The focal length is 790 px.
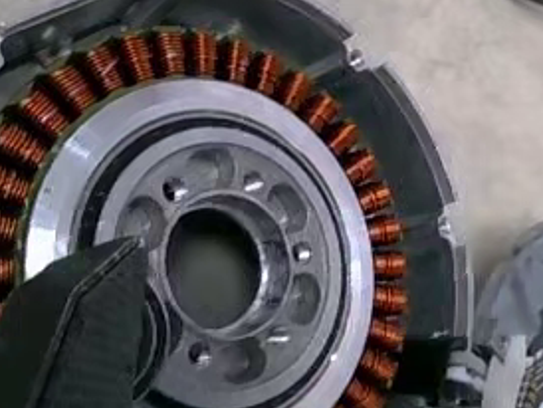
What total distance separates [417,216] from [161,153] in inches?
2.06

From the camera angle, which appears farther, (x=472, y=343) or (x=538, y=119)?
(x=538, y=119)

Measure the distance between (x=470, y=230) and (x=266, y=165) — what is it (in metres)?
0.07

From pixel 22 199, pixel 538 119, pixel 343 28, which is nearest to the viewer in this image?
pixel 22 199

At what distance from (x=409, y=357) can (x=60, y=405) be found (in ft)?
0.27

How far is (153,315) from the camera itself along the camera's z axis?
109 mm

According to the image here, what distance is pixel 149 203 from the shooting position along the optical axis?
113mm

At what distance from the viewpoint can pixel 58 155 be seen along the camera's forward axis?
0.11 meters

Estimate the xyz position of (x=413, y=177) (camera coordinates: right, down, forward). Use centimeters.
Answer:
(2.6, -0.5, 14.2)

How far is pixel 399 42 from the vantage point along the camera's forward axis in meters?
0.18

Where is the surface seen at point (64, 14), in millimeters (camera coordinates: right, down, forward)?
(-28, -26, 108)

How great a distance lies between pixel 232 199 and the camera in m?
0.12

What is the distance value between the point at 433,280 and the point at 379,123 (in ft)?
0.10

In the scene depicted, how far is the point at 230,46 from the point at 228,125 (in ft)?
0.04

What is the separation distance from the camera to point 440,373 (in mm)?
134

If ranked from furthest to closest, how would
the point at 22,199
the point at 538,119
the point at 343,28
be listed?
the point at 538,119, the point at 343,28, the point at 22,199

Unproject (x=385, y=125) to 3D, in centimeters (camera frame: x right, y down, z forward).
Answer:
(2.1, -1.4, 14.0)

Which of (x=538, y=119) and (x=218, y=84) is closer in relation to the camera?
(x=218, y=84)

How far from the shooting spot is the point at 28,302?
0.08 meters

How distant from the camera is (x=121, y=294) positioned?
0.09m

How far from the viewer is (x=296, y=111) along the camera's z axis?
134 millimetres

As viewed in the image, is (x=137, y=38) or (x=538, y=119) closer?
(x=137, y=38)
